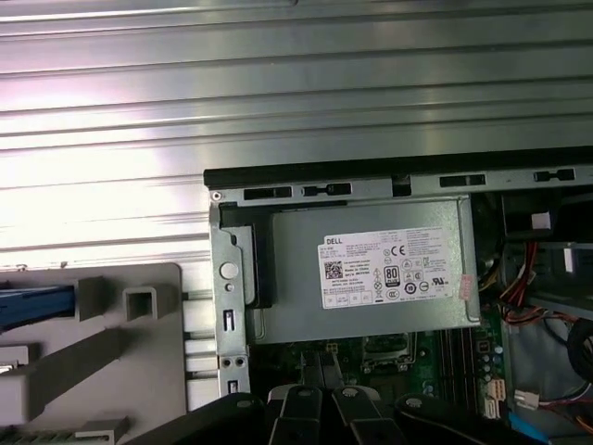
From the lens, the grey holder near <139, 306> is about 0.340 metres away.
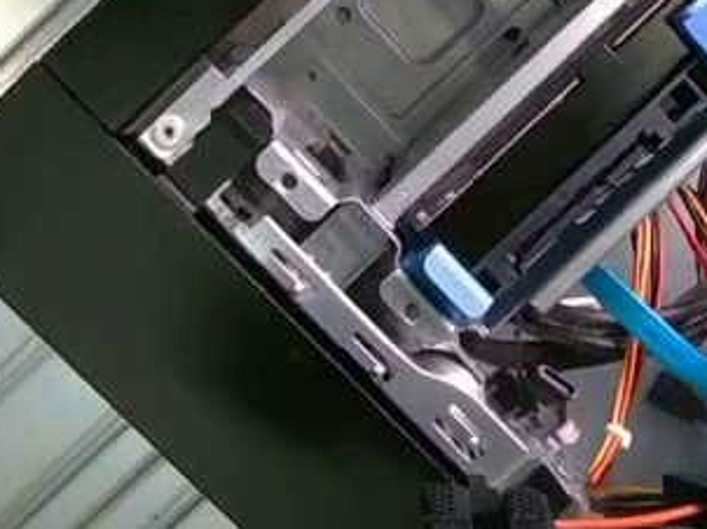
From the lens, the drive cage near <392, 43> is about 0.331 metres away.
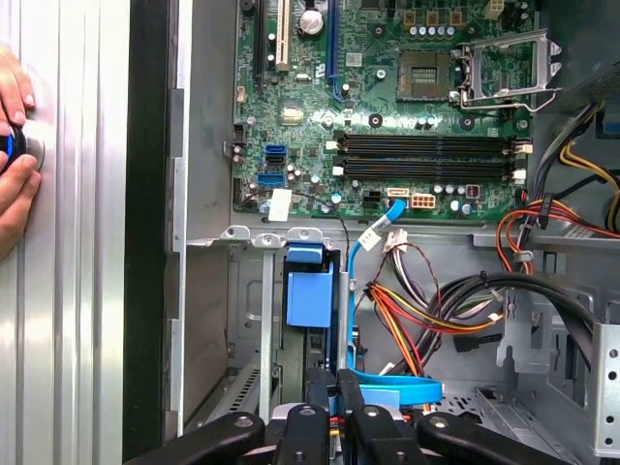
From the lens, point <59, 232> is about 0.365 metres away.
